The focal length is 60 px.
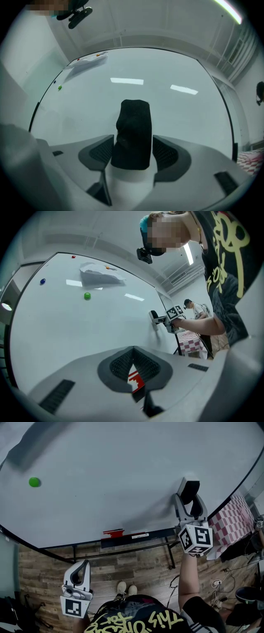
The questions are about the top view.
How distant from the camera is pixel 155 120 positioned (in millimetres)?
118

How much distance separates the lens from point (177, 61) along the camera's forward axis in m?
0.22

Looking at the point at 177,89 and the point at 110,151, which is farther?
the point at 177,89

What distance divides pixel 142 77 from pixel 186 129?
175 millimetres

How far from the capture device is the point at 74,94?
7.04 inches

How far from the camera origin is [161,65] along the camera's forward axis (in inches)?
8.14

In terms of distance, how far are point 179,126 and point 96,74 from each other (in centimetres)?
31.0

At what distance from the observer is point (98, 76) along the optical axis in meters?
0.21

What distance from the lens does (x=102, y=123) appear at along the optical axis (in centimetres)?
12.6

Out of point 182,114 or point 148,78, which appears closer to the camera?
point 182,114

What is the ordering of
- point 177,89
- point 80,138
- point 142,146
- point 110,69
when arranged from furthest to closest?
point 110,69
point 177,89
point 80,138
point 142,146

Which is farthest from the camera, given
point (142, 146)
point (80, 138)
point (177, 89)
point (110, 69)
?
point (110, 69)

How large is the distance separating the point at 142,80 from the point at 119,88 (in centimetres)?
7.1

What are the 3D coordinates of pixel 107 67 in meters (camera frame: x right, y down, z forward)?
(-0.103, -0.163, 0.234)

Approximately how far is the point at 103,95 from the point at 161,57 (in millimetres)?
304

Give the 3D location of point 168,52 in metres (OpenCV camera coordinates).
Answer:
(0.222, -0.320, 0.280)

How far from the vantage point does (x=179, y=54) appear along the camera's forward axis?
274 mm

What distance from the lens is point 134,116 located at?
0.10 metres

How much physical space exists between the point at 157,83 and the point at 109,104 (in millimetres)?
138

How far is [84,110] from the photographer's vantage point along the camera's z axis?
145mm

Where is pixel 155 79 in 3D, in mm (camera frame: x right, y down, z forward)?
(68, -76, 170)

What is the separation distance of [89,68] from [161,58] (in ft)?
1.17

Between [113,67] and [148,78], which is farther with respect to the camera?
[113,67]
